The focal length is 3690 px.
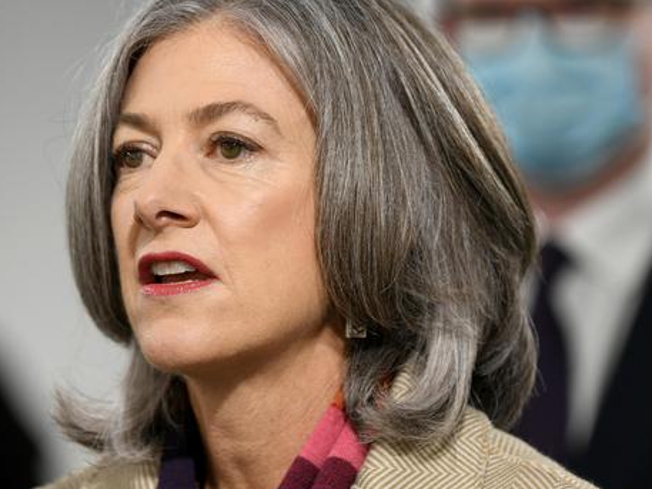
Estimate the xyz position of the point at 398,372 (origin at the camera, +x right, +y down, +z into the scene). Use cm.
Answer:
(10, 17, 482)

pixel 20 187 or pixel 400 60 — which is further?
pixel 20 187

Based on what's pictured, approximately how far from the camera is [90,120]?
4.91 metres

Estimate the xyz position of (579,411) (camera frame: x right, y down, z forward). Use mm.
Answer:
(497, 327, 7229)

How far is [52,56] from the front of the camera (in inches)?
518

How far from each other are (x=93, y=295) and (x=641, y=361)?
2275mm

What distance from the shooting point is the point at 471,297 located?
4833 millimetres

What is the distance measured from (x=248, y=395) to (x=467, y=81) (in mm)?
514

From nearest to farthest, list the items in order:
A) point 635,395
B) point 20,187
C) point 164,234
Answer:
point 164,234, point 635,395, point 20,187

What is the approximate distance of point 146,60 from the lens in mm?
4843

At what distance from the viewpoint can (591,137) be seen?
26.9 feet

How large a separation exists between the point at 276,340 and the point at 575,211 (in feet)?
11.1

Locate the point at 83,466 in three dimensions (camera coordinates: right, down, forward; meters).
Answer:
(-0.35, 0.32, 5.25)

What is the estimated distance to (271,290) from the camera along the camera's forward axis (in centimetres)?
459

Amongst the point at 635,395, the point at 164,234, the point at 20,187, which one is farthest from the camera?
the point at 20,187

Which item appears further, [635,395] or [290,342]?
[635,395]

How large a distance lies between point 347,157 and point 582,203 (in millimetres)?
3452

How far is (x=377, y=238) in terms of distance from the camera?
4.65 meters

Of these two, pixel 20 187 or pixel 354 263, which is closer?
pixel 354 263

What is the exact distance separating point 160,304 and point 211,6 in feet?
1.49

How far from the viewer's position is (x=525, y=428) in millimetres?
6998

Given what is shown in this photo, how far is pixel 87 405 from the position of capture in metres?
5.24

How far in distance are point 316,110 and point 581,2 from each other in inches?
142
